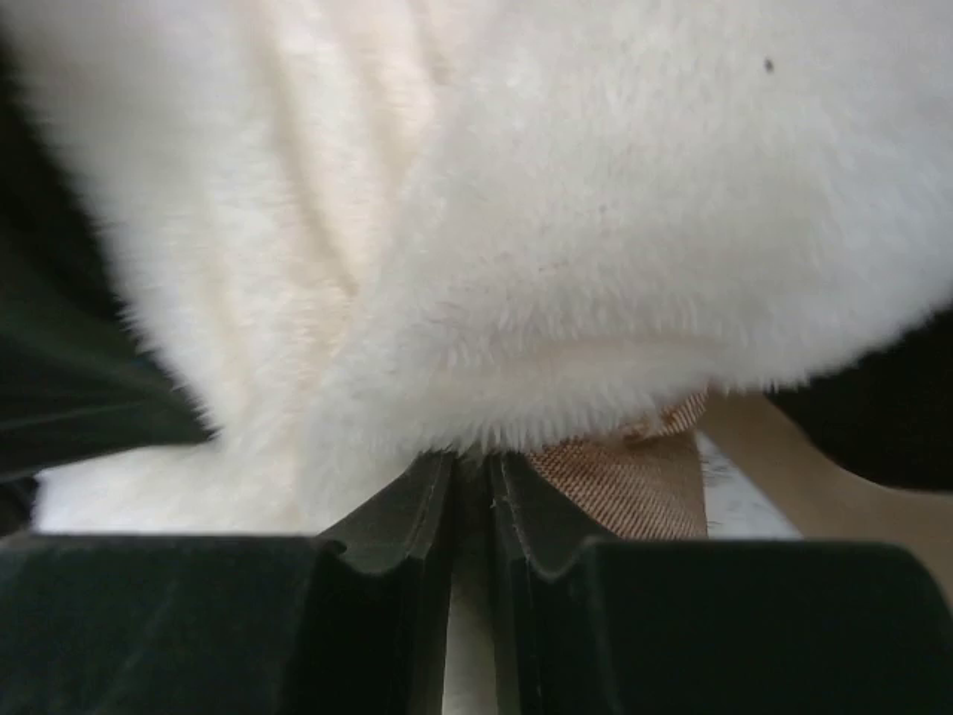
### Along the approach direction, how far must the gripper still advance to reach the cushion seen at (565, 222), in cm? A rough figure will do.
Approximately 2 centimeters

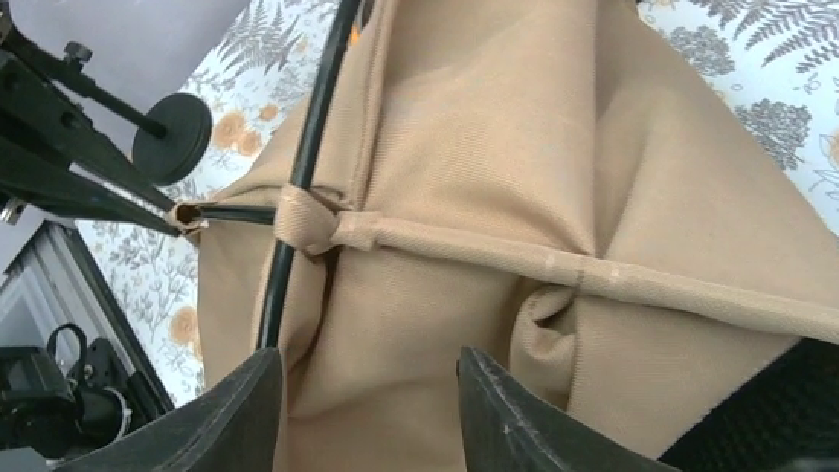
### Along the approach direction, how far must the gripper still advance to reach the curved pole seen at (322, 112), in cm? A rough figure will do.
Approximately 7 centimeters

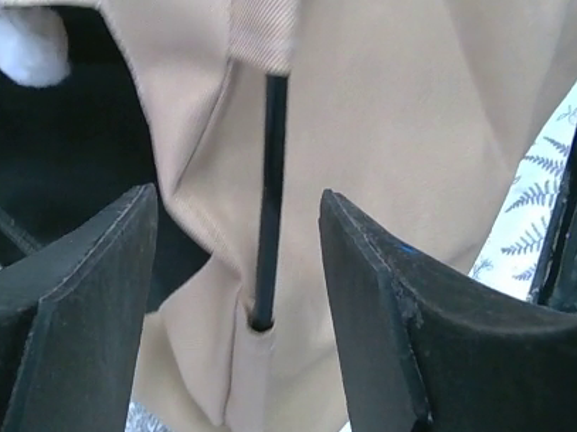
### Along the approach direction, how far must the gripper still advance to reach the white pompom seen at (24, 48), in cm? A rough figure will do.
Approximately 14 centimeters

